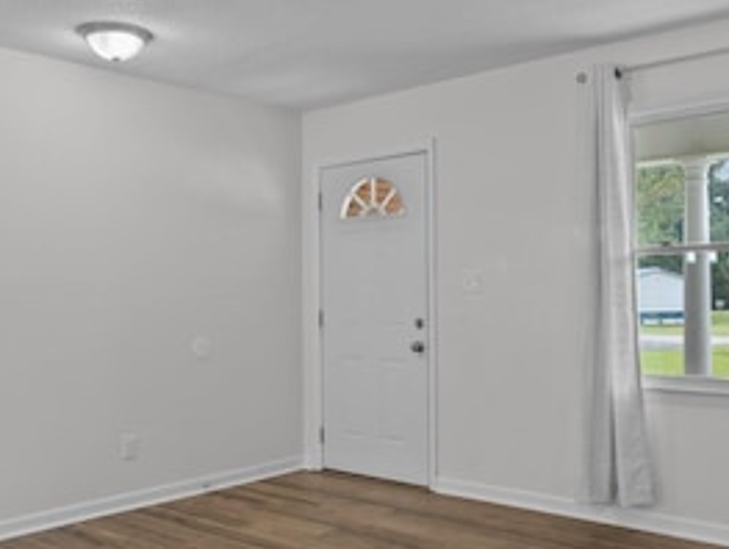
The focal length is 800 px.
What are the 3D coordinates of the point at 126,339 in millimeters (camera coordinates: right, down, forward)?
(-1441, 407, 4918)

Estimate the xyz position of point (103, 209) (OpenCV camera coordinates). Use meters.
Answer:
(-1.54, -0.38, 4.85)

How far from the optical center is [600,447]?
423 cm

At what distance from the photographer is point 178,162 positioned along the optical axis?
527 centimetres

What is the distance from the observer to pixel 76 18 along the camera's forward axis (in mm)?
4007

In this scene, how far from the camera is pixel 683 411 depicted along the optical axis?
13.5ft

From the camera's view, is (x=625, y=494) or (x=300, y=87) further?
(x=300, y=87)

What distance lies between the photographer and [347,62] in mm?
4789

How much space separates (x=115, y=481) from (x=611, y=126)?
351 cm

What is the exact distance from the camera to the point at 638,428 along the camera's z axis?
4.16m

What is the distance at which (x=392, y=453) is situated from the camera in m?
5.42

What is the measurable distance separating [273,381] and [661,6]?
11.5 feet

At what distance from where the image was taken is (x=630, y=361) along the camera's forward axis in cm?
420

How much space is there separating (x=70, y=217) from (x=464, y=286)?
7.83ft

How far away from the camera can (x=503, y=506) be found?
15.6 ft

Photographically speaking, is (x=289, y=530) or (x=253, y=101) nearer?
(x=289, y=530)

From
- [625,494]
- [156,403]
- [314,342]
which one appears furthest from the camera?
[314,342]

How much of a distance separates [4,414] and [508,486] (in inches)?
114

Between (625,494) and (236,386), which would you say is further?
(236,386)

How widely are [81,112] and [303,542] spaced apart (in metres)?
2.76

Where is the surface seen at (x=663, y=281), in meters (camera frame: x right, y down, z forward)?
(1.63, 0.05, 4.29)

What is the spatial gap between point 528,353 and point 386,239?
4.40 feet

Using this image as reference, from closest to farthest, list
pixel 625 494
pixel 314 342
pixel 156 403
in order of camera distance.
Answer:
pixel 625 494 → pixel 156 403 → pixel 314 342
